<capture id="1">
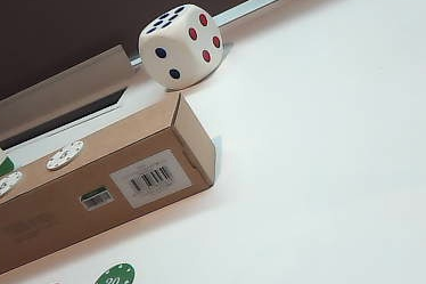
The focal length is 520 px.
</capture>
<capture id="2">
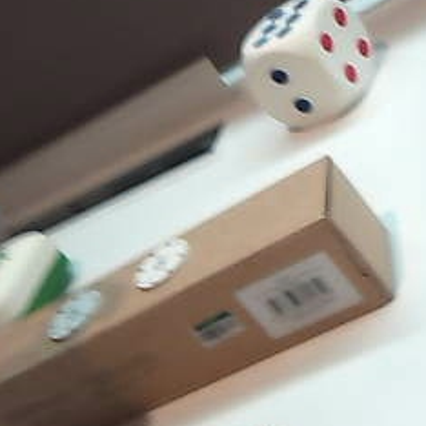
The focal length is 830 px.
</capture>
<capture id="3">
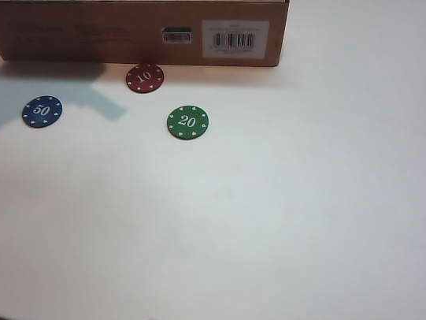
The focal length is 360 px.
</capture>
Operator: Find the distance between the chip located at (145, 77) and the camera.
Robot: 36.0 cm
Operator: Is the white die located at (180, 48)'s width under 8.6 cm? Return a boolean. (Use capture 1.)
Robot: false
